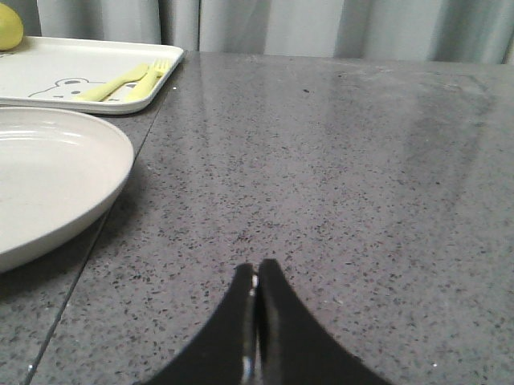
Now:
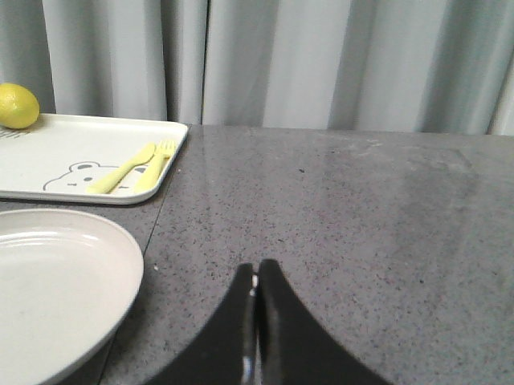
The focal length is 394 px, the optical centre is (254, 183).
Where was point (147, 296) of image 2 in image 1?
[139, 191]
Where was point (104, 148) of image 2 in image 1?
[93, 68]
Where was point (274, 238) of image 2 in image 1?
[277, 146]
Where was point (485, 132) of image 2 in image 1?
[500, 62]
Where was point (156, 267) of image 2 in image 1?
[149, 167]
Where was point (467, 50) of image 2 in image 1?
out of view
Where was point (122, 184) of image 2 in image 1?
[112, 97]
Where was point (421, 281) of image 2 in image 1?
[437, 183]
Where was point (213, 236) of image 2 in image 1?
[211, 143]
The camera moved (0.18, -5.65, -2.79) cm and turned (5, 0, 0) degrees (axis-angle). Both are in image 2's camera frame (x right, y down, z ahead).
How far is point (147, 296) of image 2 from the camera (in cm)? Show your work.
Match in image 1: (139, 191)
Lens distortion: small
With the camera's turn undone = (139, 191) rotated by (-5, 0, 0) degrees = (138, 226)
Parallax in y = 226 - 296 = -70 px
Pixels from centre = 226 - 183 = 43 px
Depth = (focal length · move down - pixels from centre · move ahead) / parallax = (394 · (-5.65) - 43 · (-2.79)) / (-70) = (-2226.1 - (-119.97)) / (-70) = -2106.13 / (-70) = 30.1 cm
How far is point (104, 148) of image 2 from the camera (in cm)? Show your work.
Match in image 1: (93, 68)
Lens distortion: small
With the camera's turn undone = (93, 68) rotated by (-5, 0, 0) degrees = (96, 104)
Parallax in y = 104 - 148 = -44 px
Pixels from centre = 104 - 183 = -79 px
Depth = (focal length · move down - pixels from centre · move ahead) / parallax = (394 · (-5.65) - (-79) · (-2.79)) / (-44) = (-2226.1 - 220.41) / (-44) = -2446.51 / (-44) = 55.6 cm
